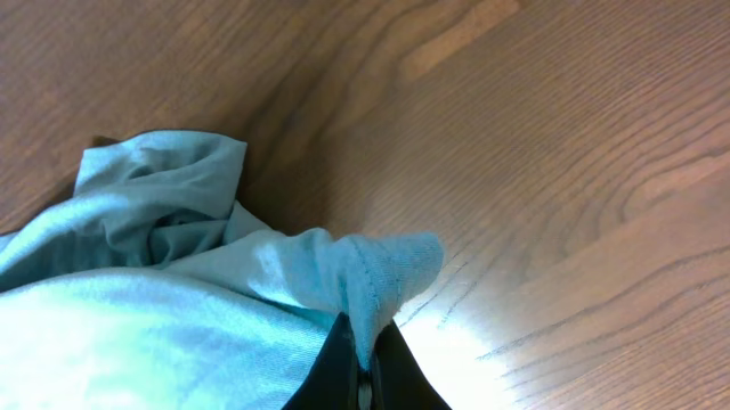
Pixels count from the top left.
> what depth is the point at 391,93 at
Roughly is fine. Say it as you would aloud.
Two hundred sixty-nine millimetres
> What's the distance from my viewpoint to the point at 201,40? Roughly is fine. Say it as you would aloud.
Two hundred sixty-four millimetres
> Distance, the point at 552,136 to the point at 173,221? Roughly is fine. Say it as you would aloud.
Two hundred eighty-eight millimetres
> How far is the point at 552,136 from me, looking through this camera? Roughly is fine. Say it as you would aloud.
Two hundred seventy-three millimetres
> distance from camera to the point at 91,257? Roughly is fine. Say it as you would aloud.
Two hundred eighty-three millimetres
